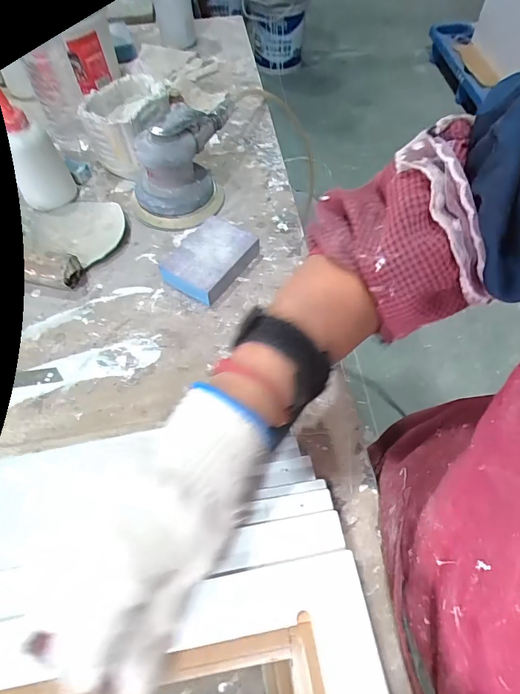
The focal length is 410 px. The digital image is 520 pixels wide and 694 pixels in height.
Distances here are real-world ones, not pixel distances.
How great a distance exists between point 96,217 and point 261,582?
474 mm

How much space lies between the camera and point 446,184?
0.671 ft

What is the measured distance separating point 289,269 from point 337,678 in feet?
1.26

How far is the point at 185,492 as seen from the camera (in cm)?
19.4

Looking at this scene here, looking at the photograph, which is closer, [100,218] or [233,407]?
[233,407]

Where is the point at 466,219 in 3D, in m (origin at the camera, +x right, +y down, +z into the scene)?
(0.102, -0.063, 0.204)

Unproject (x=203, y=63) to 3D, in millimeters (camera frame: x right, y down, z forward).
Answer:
(-100, -503, 742)

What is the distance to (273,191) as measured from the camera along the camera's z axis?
554mm

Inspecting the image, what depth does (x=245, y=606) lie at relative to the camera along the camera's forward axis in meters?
0.21

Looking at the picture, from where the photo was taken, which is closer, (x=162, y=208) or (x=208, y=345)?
(x=208, y=345)

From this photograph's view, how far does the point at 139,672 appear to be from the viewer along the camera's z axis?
177mm

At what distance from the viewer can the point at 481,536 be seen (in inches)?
6.42

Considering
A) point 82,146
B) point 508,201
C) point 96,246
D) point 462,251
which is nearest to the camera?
point 508,201

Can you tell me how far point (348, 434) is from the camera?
14.94 inches

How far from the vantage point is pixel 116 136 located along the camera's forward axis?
519mm

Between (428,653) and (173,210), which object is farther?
(173,210)

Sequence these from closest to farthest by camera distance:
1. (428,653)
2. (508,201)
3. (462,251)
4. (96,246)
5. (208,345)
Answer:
1. (508,201)
2. (462,251)
3. (428,653)
4. (208,345)
5. (96,246)

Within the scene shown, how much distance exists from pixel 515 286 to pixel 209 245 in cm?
34.1

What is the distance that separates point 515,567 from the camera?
0.456ft

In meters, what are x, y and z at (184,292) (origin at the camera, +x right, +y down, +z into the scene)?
(-0.086, -0.061, 0.467)

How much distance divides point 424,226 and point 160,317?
0.31m

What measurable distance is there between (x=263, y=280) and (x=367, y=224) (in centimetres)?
24.2

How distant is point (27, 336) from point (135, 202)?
0.721ft
